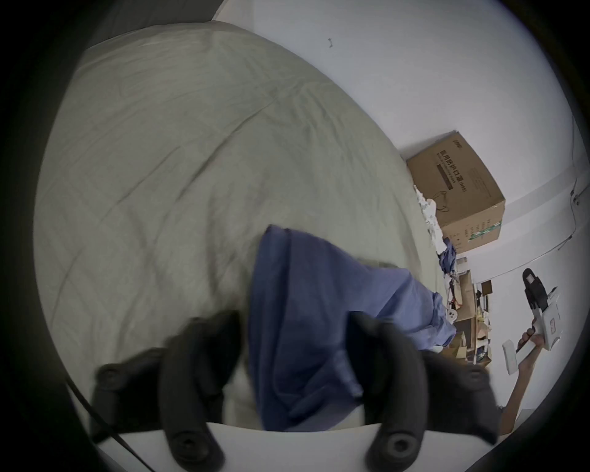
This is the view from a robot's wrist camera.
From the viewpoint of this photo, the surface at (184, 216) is 4.6 inches away.
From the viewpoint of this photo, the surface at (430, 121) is 28.2 inches away.
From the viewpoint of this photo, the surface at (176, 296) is 3.8 inches away.
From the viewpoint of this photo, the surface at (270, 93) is 9.8 inches away.
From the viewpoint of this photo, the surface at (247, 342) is 4.5 inches away.
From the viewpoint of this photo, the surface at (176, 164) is 4.8 inches away.
